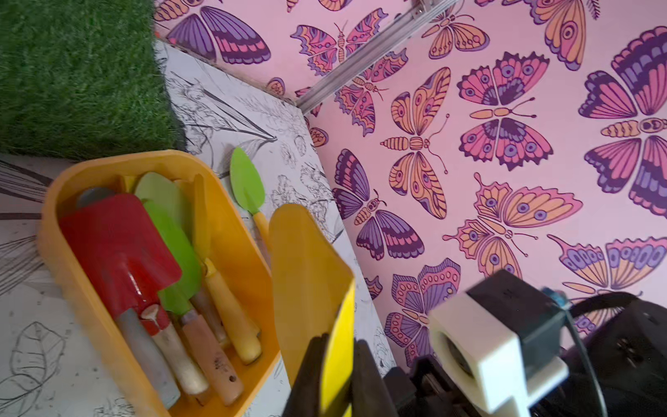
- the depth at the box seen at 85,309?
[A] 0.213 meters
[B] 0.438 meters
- A
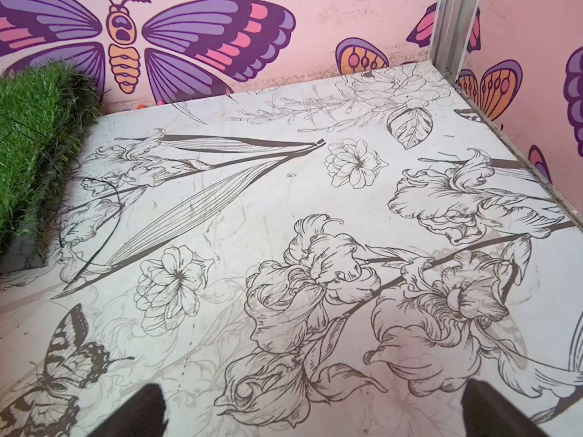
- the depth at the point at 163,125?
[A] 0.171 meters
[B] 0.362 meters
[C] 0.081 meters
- B
